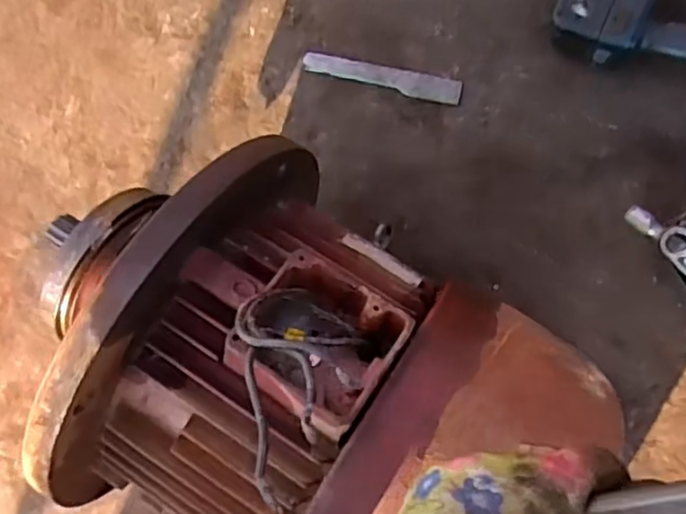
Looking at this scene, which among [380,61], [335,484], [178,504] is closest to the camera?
[335,484]

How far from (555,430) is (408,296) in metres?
0.145

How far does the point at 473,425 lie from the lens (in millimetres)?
443

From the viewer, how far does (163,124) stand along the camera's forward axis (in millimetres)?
838

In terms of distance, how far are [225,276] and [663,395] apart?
1.556 ft

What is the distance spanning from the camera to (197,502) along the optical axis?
0.505 meters

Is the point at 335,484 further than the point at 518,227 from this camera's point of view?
No

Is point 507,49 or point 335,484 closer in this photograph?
point 335,484

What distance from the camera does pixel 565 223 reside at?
0.711 m

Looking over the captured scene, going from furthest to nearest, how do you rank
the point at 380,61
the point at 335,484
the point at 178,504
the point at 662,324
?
1. the point at 380,61
2. the point at 662,324
3. the point at 178,504
4. the point at 335,484

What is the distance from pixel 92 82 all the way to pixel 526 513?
31.16 inches

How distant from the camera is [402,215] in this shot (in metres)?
0.759

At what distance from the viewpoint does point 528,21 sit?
0.702 meters

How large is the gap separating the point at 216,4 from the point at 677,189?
56.4 cm

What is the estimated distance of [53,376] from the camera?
1.471ft

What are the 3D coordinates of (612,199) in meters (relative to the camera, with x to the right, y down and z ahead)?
(0.278, -0.060, 0.691)

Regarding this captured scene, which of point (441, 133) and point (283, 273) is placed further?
point (441, 133)

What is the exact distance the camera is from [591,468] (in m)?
0.284

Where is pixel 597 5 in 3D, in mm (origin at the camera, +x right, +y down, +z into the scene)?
(235, -232, 620)

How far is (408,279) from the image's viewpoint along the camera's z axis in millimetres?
545

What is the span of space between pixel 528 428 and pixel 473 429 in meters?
0.038

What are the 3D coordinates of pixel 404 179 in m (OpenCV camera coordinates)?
(0.069, -0.088, 0.759)

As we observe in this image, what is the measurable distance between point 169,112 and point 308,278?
1.465ft
